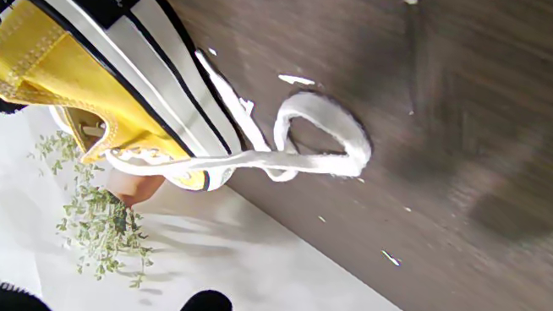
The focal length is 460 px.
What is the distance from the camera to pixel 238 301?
0.533 m

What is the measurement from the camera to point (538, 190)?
0.393 feet

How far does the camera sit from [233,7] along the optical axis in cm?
14.9

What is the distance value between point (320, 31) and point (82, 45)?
0.094 meters

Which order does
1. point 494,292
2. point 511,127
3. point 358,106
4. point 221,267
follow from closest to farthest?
point 511,127 → point 358,106 → point 494,292 → point 221,267

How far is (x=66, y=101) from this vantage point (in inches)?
7.17

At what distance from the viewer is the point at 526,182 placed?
120 mm

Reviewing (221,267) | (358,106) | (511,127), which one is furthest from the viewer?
(221,267)

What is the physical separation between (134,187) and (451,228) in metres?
0.514

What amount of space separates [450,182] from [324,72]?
0.179 feet

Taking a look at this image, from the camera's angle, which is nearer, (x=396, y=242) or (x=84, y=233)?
(x=396, y=242)

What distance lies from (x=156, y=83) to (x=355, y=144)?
85 mm

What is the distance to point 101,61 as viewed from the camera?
0.568 ft

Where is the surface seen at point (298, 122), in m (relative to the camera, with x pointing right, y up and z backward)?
(0.009, 0.013, -0.195)

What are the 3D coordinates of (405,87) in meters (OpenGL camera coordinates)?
(0.033, 0.017, -0.120)

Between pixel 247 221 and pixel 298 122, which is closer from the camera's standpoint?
pixel 298 122

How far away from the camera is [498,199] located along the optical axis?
0.140m

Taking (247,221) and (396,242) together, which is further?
(247,221)

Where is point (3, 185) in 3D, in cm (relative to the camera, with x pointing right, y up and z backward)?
(-40.4, -4.5, -66.2)

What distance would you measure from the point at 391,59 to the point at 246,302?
1.522 ft

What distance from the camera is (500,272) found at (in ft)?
0.642

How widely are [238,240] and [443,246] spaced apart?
37.3 cm

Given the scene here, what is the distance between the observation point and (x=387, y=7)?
9.8cm
